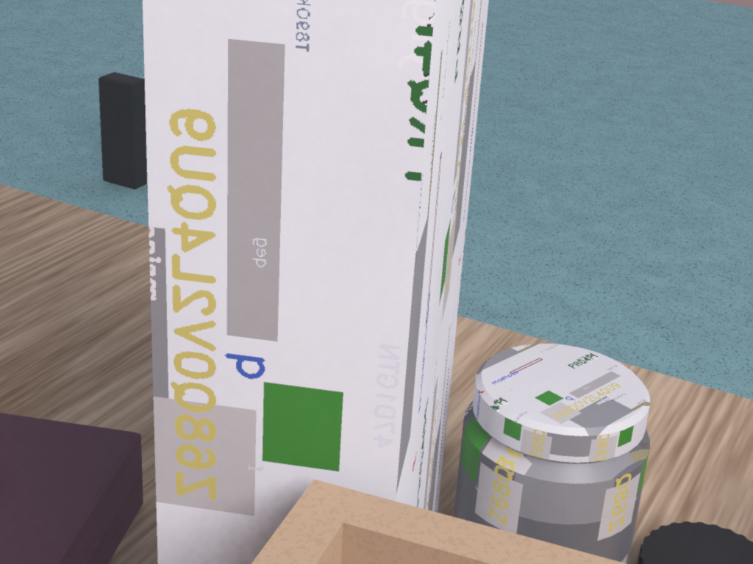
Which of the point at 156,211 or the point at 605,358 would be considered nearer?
the point at 156,211

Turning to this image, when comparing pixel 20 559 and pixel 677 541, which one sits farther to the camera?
pixel 677 541

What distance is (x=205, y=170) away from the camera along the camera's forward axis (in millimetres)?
233

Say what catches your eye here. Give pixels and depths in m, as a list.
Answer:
- jar (556, 449): 0.415 m

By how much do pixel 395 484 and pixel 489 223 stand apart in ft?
7.038

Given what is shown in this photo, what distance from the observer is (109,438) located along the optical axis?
19.48 inches

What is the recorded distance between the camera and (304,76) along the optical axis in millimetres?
222

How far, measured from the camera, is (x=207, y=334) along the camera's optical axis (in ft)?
0.816

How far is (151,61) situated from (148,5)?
11 millimetres

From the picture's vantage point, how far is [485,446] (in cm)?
43.2

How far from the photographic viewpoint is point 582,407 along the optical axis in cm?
42.5

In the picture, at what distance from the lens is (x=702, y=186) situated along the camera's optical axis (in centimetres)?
265.0

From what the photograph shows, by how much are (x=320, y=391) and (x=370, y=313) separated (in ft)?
0.071

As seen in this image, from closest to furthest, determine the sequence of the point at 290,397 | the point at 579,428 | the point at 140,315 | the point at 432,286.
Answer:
the point at 290,397 < the point at 432,286 < the point at 579,428 < the point at 140,315

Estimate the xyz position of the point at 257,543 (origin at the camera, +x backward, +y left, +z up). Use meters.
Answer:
(-0.270, 0.027, -0.059)

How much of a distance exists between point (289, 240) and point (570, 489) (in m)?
0.216

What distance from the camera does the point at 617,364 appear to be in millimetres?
455

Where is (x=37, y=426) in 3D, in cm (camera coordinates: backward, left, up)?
(-50.0, 14.2, -6.0)
